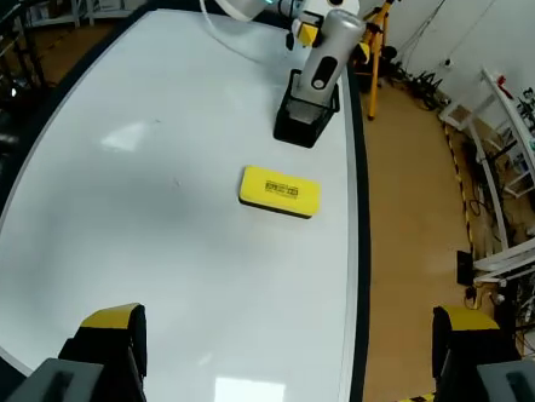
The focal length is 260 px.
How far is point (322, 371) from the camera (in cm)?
27.8
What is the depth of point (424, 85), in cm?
227.9
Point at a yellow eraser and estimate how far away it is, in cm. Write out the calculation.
Position in the image: (265, 188)
Opposite edges: (241, 183), (319, 202)
Apparent size = sqrt((319 - 241)**2 + (202 - 183)**2) = 80 px
Real size ~ 10.9 cm
Depth = focal length * real size / apparent size = 260 * 10.9 / 80 = 35.4 cm
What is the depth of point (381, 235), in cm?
135.5
